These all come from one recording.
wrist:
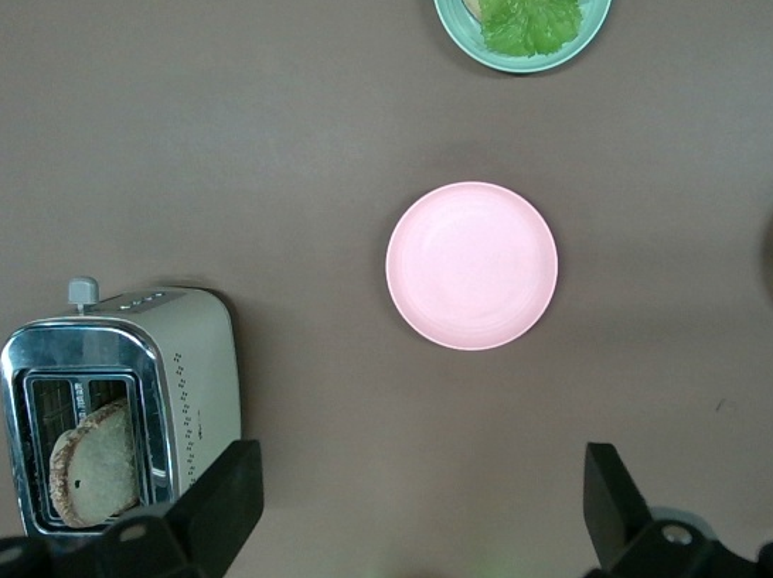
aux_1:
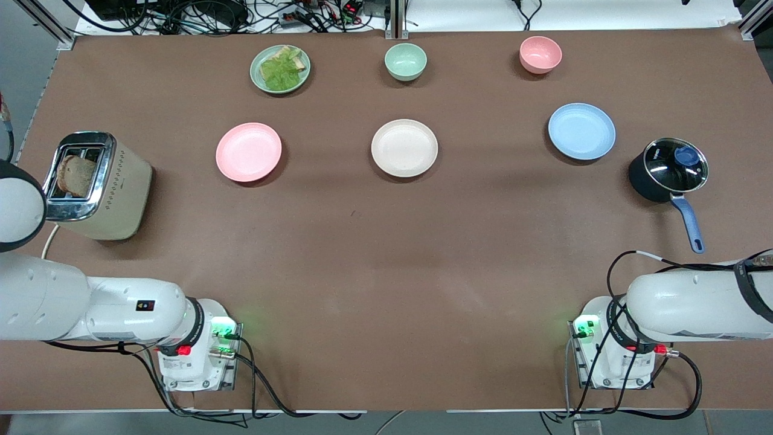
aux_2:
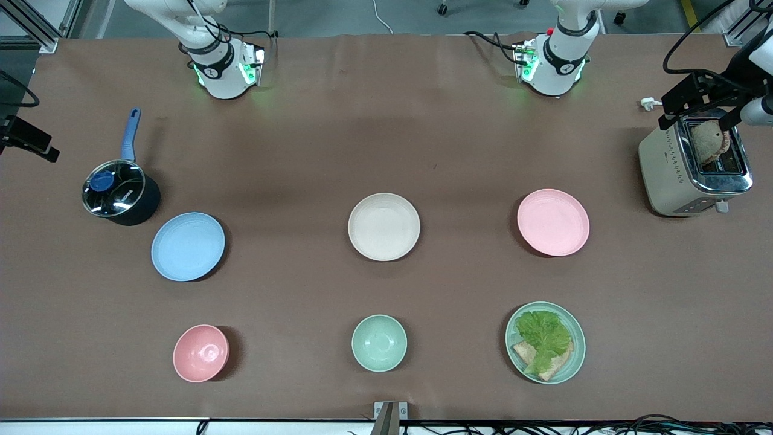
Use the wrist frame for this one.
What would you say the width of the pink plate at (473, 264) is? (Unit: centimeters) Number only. 20.1
